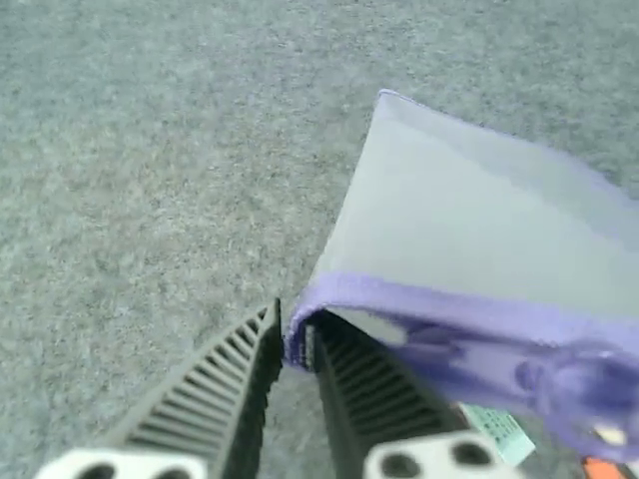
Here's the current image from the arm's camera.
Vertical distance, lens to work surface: 8.6 inches.
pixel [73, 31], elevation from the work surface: 0.0 inches.
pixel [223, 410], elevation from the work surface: 5.0 inches.
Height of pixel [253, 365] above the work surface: 4.6 inches.
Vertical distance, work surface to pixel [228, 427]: 5.1 inches.
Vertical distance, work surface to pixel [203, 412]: 5.0 inches.
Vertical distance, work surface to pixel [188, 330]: 0.0 inches.
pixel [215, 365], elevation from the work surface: 4.6 inches.
